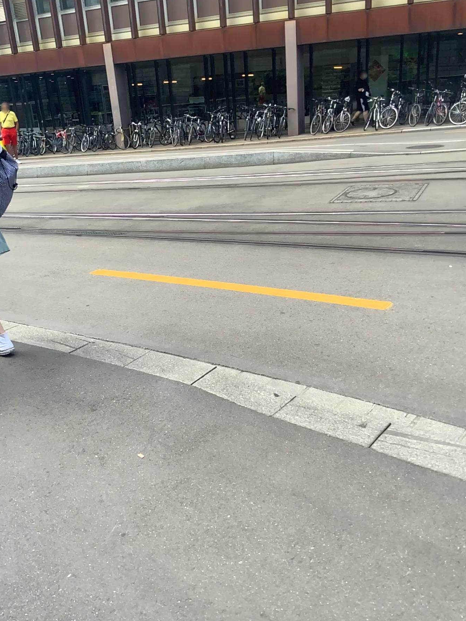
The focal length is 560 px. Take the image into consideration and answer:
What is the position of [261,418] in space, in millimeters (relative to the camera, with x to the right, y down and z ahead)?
(134, 512, 2664)

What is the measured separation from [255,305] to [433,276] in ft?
4.79

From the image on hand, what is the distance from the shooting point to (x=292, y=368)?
3196 millimetres

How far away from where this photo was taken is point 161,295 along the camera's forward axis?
4.66 meters

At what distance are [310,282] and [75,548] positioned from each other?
3168 mm

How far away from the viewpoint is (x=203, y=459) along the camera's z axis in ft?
7.72

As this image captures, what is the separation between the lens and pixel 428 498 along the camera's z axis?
6.78 ft

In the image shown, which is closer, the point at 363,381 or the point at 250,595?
the point at 250,595

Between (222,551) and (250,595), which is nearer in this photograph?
(250,595)

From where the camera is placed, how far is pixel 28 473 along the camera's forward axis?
2.33m

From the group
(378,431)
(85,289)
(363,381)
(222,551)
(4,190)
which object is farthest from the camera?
(85,289)

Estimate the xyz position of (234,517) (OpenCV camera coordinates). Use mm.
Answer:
(7, 744, 2021)

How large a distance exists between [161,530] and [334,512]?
62 cm

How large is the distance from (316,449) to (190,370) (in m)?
1.00

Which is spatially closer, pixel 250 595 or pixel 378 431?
pixel 250 595

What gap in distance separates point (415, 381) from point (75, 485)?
1769 mm

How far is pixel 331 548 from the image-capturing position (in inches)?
73.4

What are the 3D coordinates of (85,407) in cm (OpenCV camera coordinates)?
(-74, 49, 279)

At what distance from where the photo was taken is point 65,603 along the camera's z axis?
171 centimetres

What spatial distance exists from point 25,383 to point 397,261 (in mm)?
3336

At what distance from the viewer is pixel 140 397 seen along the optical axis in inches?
113

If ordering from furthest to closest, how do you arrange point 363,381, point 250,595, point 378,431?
point 363,381 > point 378,431 > point 250,595

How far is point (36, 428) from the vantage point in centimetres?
264
